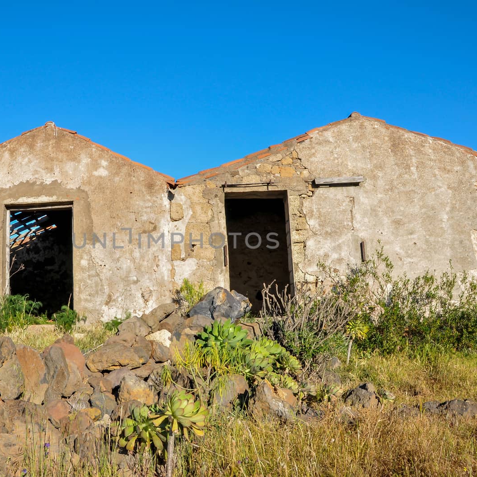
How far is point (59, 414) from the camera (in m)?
4.754
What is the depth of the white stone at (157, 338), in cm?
625.0
